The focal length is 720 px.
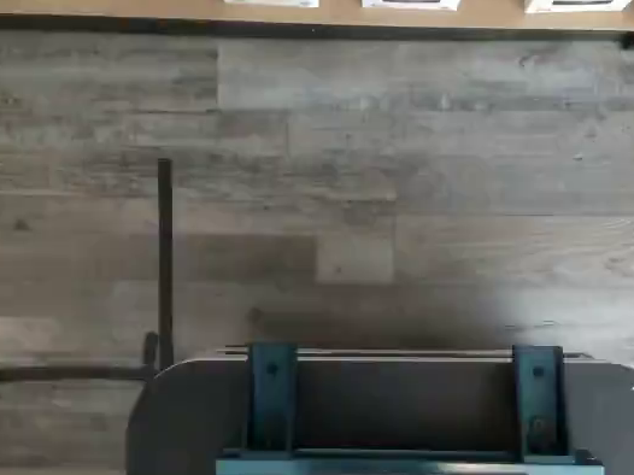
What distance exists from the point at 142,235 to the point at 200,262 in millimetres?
87

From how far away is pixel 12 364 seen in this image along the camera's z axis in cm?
101.9

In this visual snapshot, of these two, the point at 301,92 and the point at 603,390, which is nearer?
the point at 603,390

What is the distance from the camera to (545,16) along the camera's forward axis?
909 mm

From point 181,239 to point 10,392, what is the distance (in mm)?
313

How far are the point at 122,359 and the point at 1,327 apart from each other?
17.2cm

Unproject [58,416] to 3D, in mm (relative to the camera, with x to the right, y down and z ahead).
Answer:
(-351, 244, 1010)

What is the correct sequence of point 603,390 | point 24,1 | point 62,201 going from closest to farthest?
1. point 603,390
2. point 24,1
3. point 62,201

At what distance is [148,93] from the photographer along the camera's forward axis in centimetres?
101.6

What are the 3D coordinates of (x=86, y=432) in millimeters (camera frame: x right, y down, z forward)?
(-313, 265, 1006)

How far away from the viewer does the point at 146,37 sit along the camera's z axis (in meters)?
1.020

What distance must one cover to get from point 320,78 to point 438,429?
53.7 cm

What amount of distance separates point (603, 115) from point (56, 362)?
2.672 ft

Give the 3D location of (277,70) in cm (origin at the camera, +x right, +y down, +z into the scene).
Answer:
(-5.3, -22.8, 100.6)

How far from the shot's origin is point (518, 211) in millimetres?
973

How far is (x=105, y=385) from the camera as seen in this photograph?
1.006m

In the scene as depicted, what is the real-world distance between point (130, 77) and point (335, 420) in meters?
0.595

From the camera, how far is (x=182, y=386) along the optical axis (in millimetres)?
667

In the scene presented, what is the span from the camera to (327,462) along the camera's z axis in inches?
22.83

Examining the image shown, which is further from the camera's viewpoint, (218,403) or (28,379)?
(28,379)

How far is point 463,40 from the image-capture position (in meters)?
0.981

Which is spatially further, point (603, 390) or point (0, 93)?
point (0, 93)

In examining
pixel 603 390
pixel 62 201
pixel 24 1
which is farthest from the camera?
pixel 62 201
